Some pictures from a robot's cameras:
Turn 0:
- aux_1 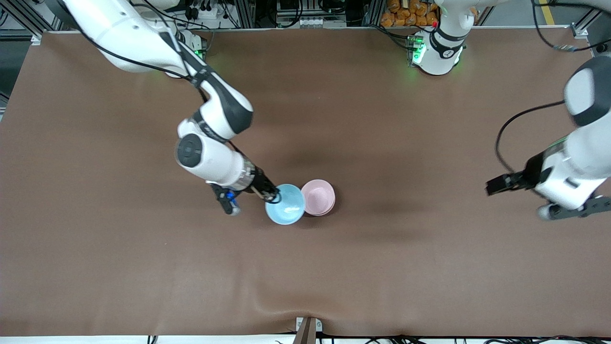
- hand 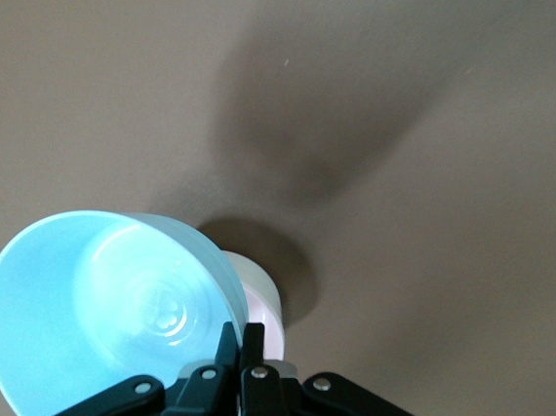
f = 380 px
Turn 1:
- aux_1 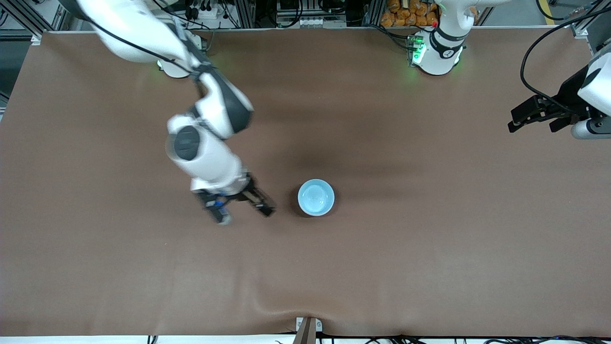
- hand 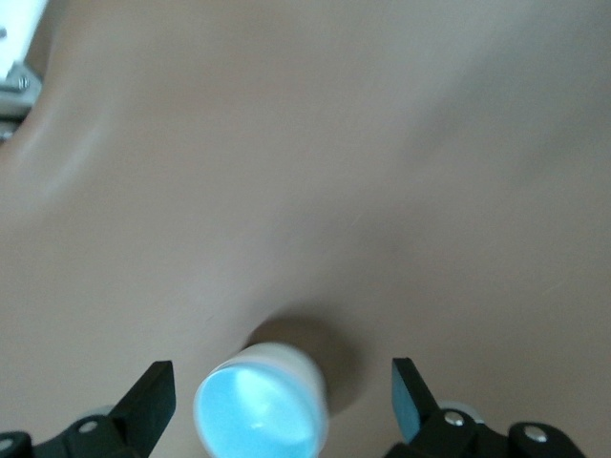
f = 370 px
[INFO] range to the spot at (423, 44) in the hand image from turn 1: 28 centimetres
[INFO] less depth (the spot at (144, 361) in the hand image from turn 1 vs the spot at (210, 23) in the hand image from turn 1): the spot at (210, 23) in the hand image from turn 1
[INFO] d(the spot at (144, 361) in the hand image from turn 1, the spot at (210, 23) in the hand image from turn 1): 35 centimetres
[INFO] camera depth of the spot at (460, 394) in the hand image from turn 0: 32 centimetres
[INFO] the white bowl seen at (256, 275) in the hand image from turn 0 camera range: 28 centimetres
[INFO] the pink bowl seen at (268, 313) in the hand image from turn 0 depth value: 26 centimetres
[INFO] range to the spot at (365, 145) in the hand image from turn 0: 25 centimetres
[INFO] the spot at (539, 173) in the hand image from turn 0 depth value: 24 centimetres
